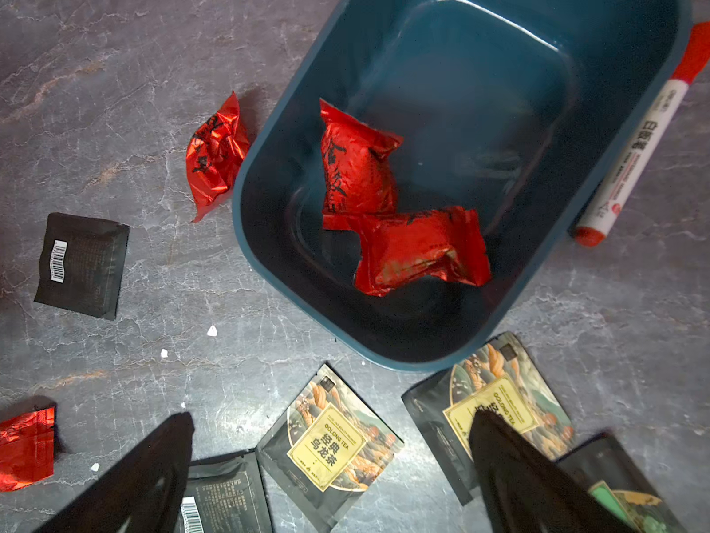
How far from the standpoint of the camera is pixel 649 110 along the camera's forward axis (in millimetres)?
207

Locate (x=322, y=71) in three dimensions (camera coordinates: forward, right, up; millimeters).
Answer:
(185, -21, 114)

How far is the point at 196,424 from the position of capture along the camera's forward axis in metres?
0.24

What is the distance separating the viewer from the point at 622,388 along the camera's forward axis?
21.7 cm

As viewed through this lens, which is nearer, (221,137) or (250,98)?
(221,137)

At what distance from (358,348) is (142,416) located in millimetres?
218

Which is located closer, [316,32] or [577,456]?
[577,456]

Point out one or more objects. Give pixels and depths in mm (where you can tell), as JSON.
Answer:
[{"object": "marker", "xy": [640, 138]}, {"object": "storage box", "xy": [258, 185], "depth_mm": 186}]

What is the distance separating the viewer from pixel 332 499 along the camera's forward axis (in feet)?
0.74

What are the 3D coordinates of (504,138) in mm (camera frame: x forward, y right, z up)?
(223, 106, 85)

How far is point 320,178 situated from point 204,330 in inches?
5.97

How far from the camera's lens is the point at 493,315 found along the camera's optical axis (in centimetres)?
16.0

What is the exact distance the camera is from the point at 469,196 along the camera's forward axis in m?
0.22

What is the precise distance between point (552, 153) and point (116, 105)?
36.2 cm

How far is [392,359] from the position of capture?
0.16 m

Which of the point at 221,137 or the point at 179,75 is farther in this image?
the point at 179,75

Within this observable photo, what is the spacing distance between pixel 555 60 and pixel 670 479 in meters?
0.27

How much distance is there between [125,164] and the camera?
25.2 cm
